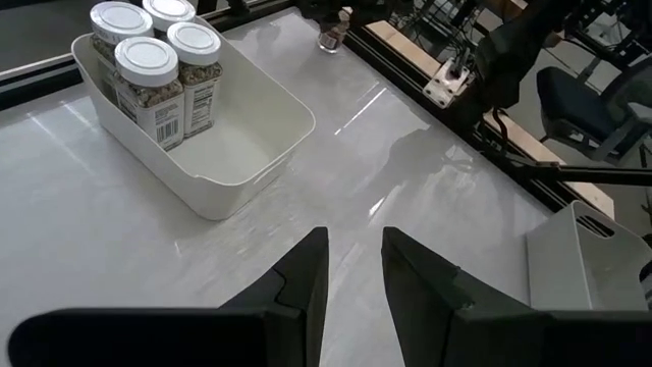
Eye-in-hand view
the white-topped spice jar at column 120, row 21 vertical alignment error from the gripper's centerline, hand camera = 9 cm up
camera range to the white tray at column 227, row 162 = 36 cm
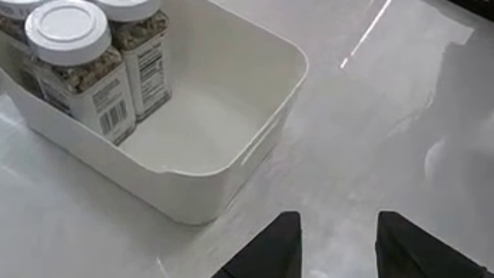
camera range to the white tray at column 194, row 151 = 36 cm
